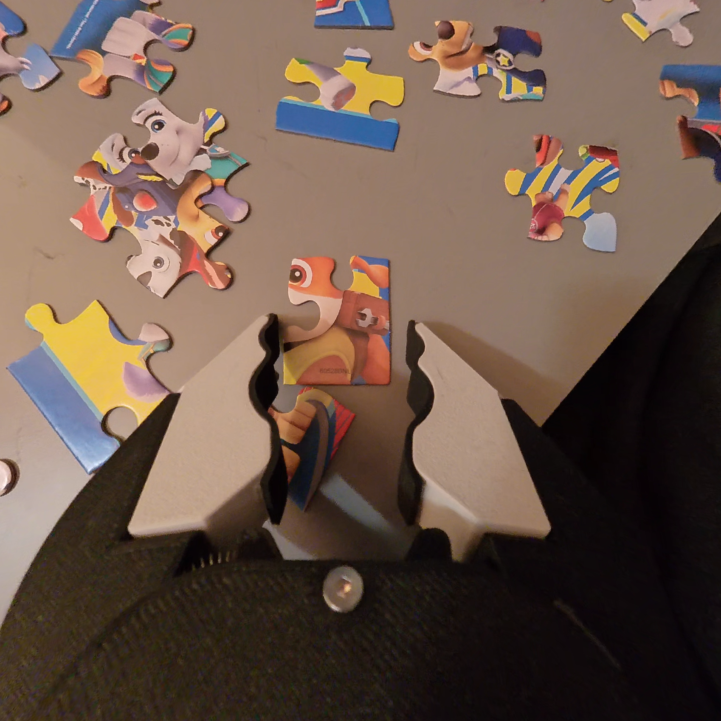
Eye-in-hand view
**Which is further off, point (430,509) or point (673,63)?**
Point (673,63)

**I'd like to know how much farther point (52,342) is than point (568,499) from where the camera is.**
About 7.3 cm

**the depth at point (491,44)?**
About 18.6 cm

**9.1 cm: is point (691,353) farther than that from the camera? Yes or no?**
Yes

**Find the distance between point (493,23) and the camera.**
About 18.9 cm

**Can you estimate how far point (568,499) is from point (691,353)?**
About 14.9 cm

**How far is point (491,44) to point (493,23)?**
About 1.5 cm

